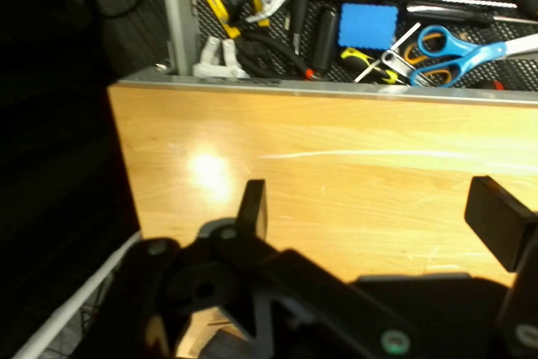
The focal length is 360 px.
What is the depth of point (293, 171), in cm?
41.8
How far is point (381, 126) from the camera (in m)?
0.39
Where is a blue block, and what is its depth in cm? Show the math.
Location: (368, 20)
Endpoints: (340, 24), (395, 28)
Size in pixels = √((395 - 340)² + (28 - 24)²) = 55 px
Physical size ≈ 6.3 cm
Distance from the camera = focal length · physical size / size in pixels = 360 · 6.3 / 55 = 41.2 cm
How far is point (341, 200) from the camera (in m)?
0.43
